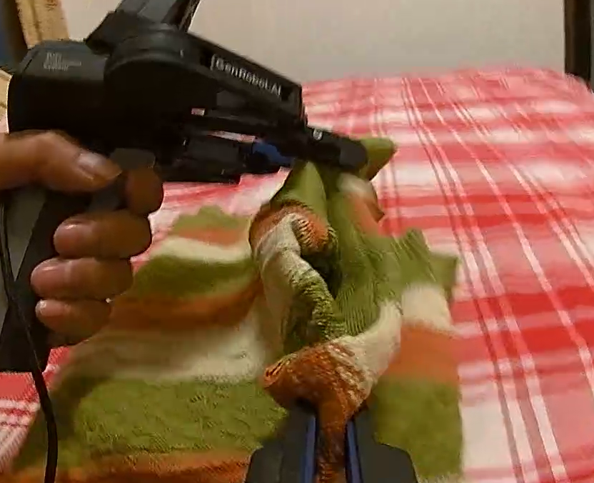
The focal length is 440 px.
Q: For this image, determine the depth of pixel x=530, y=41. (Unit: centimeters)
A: 187.4
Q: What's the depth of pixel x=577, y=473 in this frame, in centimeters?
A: 14.6
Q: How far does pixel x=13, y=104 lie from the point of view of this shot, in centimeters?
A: 13.0
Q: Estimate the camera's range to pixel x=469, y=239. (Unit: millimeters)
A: 345
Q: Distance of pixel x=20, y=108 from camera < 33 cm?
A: Yes
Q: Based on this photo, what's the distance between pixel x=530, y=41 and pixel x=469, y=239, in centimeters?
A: 213.9
